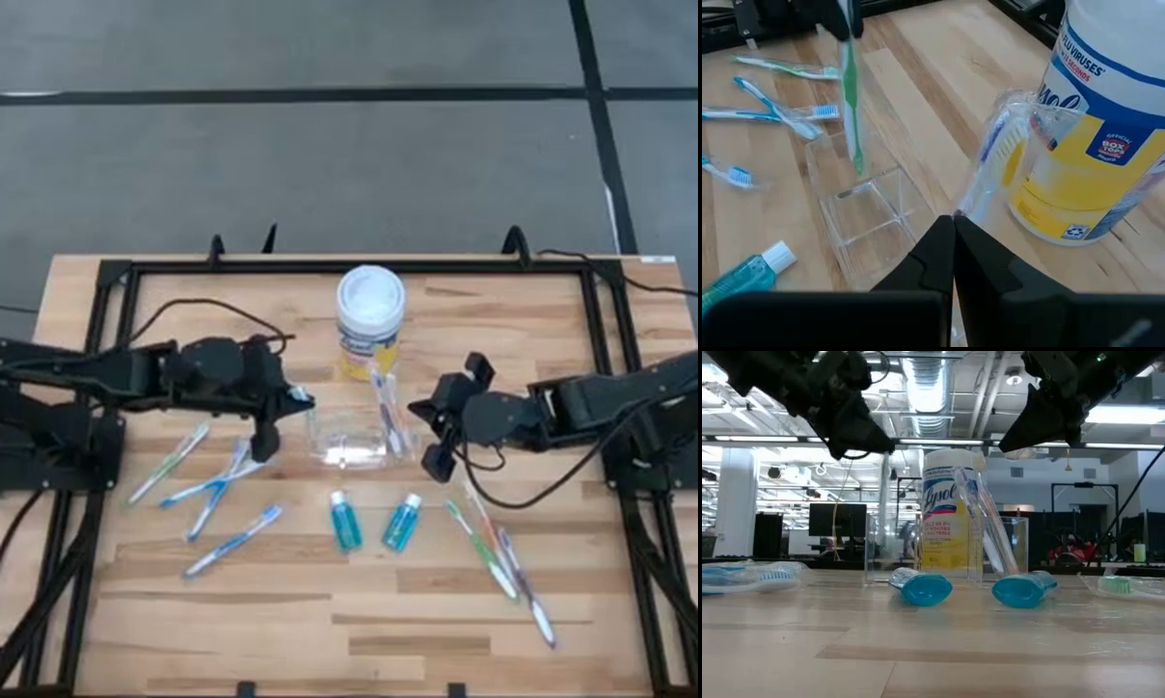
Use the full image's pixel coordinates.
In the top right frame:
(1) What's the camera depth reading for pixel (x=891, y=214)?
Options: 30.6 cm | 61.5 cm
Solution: 30.6 cm
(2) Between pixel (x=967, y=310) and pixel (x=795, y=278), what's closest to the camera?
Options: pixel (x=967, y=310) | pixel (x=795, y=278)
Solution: pixel (x=967, y=310)
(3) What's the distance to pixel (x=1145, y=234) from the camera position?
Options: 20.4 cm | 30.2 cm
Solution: 30.2 cm
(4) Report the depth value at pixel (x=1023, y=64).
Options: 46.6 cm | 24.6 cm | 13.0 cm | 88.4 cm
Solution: 46.6 cm
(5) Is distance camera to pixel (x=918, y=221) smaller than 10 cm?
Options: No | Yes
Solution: No
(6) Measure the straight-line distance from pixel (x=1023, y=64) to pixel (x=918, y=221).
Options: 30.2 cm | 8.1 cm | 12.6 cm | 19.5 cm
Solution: 30.2 cm
